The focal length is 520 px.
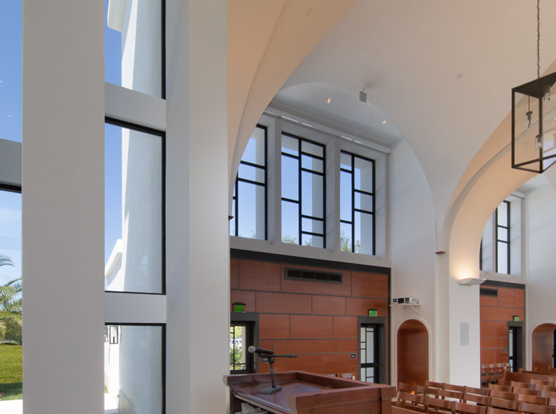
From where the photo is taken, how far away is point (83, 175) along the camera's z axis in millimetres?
2645

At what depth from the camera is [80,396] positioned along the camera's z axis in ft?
8.35

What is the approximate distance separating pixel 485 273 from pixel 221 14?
12.0m

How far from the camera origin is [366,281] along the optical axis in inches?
468

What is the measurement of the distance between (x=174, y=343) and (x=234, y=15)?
3.61 meters

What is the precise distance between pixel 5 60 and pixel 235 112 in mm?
2913

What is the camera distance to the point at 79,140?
104 inches

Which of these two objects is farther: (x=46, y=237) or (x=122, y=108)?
(x=122, y=108)

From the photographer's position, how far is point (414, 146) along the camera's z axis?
961 centimetres

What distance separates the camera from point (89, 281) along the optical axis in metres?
2.62

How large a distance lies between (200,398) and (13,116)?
2782mm

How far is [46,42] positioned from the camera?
2.61 metres

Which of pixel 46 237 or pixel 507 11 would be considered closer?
pixel 46 237

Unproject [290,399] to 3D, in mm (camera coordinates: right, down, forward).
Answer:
(73, 964, 2639)

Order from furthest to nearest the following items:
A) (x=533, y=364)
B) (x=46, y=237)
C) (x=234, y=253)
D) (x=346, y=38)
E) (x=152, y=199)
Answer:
(x=533, y=364) → (x=234, y=253) → (x=346, y=38) → (x=152, y=199) → (x=46, y=237)

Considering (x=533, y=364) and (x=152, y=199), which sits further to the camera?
(x=533, y=364)

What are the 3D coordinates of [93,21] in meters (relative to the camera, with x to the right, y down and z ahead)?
(-0.92, -0.94, 2.71)

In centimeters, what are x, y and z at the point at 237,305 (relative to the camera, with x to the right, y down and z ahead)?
(-71, 180, 968)

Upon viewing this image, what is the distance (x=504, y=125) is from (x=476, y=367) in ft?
16.9

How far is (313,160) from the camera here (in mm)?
11729

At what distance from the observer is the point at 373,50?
7773 millimetres

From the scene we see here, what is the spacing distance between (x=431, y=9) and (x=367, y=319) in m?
7.25

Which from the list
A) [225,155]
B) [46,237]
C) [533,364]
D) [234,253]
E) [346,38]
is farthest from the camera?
[533,364]
